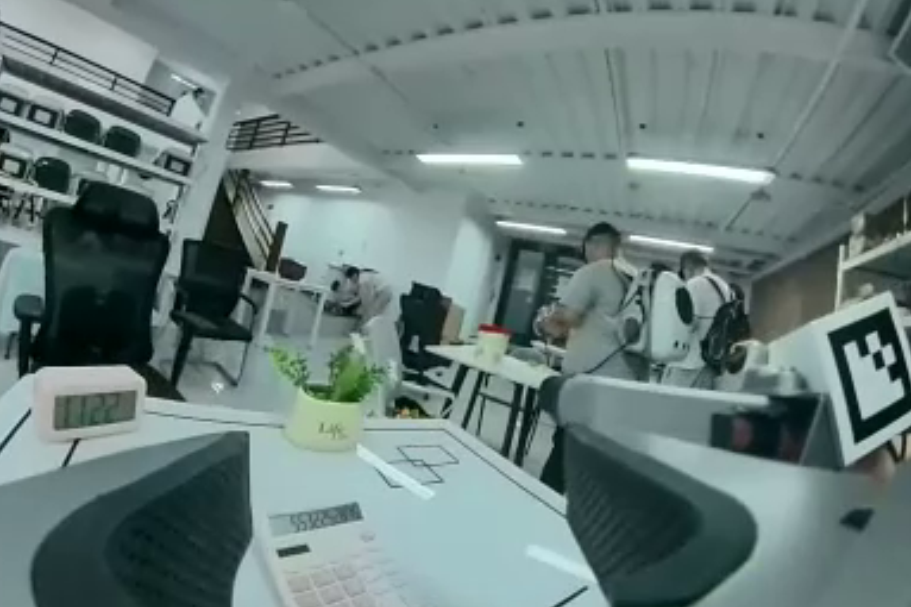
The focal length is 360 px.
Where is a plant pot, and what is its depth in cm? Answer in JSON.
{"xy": [317, 427], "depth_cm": 49.8}
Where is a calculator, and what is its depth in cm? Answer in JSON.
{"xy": [343, 596], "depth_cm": 24.7}
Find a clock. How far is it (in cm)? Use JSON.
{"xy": [91, 401], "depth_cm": 32.6}
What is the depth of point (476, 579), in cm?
30.0
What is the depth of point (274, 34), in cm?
272.8
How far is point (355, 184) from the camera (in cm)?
497.8
